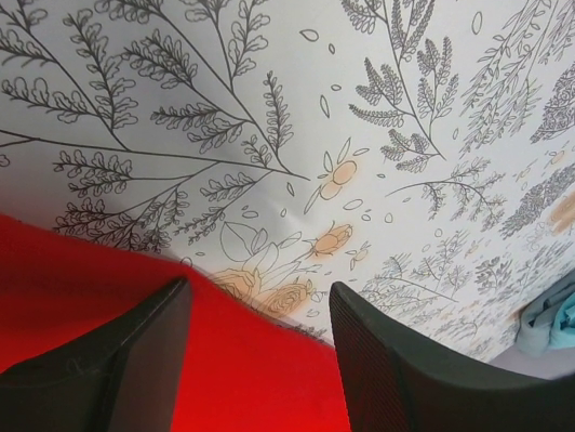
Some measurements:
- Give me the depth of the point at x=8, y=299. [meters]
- 0.110 m
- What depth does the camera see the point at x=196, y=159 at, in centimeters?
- 11.5 cm
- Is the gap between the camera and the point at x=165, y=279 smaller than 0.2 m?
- yes
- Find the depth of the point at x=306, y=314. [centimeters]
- 22.0 cm
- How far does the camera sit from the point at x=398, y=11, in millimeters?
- 118 mm
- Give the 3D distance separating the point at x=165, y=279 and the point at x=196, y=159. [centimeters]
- 4.6 cm
